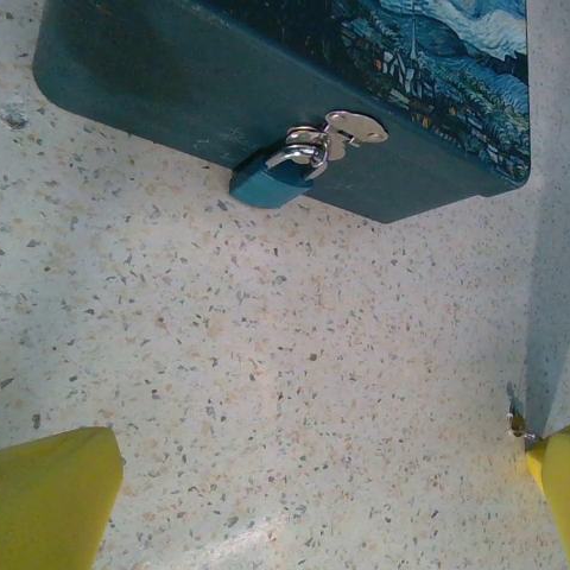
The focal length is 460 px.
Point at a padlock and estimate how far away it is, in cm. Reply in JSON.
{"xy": [267, 181], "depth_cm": 17.2}
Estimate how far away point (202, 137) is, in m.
0.16
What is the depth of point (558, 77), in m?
0.40
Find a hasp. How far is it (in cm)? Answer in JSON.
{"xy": [354, 125], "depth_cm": 14.3}
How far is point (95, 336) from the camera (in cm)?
15.0
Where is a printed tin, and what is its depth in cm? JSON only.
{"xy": [158, 71], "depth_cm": 12.7}
